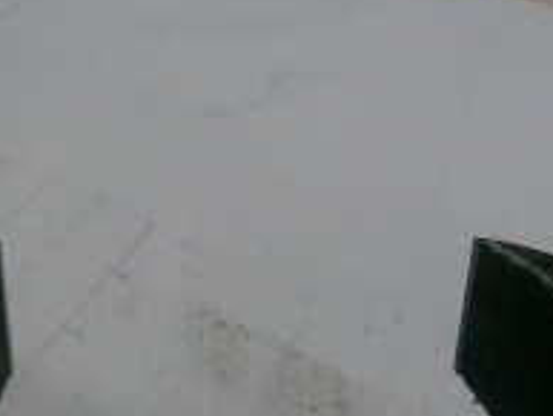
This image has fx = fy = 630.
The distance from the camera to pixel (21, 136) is 21 centimeters.
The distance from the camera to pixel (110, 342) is 16 centimeters.
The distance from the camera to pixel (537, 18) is 35 centimeters.
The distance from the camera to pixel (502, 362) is 10 centimeters.
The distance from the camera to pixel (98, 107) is 24 centimeters.
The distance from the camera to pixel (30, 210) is 19 centimeters.
